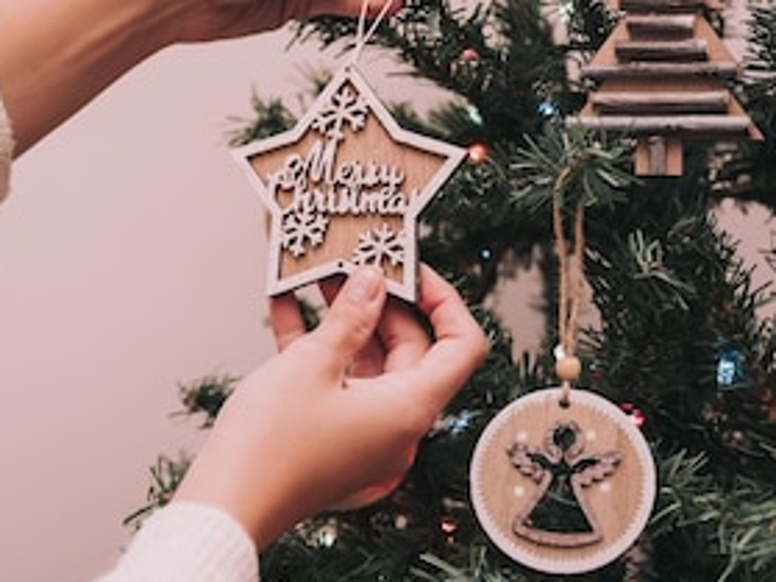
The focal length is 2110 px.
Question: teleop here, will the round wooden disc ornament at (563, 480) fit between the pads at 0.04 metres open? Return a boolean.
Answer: false

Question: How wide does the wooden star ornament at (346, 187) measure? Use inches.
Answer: I'd say 2.9 inches.

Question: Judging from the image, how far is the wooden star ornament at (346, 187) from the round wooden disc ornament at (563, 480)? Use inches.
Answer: Best guess: 5.1 inches.

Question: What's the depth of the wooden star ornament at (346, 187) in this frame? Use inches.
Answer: The wooden star ornament at (346, 187) sits about 29.6 inches away.

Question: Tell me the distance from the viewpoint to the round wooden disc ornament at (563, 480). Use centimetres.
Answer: I'd estimate 73.4 centimetres.

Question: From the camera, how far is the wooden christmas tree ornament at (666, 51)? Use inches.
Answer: That's 29.2 inches.

